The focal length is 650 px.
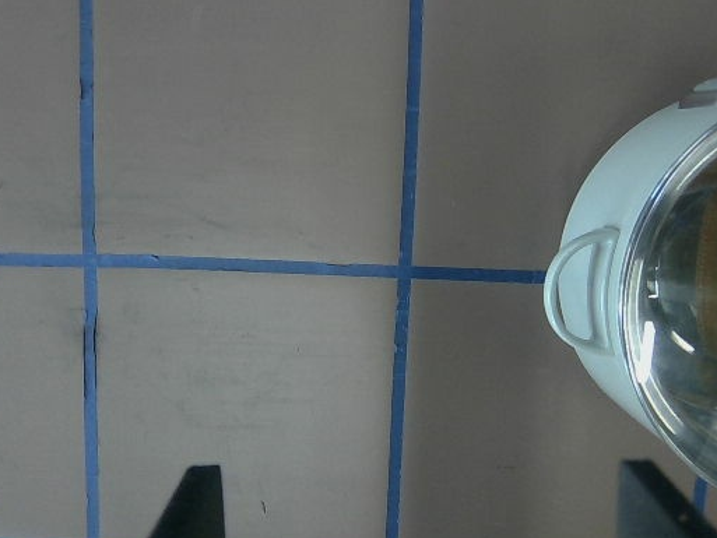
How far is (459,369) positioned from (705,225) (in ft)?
0.663

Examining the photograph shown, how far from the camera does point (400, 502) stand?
517 mm

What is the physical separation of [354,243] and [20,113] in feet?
0.872

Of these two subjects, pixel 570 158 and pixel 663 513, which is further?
pixel 570 158

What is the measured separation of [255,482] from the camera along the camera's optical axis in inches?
20.40

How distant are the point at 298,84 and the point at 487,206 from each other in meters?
0.165

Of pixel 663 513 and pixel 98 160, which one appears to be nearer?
pixel 663 513

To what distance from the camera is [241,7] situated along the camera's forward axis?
460 millimetres

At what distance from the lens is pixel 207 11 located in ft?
1.513

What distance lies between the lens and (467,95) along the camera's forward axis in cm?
46.5

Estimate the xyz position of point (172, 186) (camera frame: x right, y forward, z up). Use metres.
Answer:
(-0.139, 0.482, 0.062)

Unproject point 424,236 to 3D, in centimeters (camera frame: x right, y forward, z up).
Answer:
(4.9, 48.2, 2.4)

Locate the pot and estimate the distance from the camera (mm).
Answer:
[598,215], 396 mm

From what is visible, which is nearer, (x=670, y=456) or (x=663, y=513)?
(x=663, y=513)

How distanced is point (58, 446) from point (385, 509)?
26.3 cm

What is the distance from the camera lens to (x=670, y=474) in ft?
1.662

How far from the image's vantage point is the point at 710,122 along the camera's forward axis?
1.120ft

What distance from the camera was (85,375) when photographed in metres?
0.509
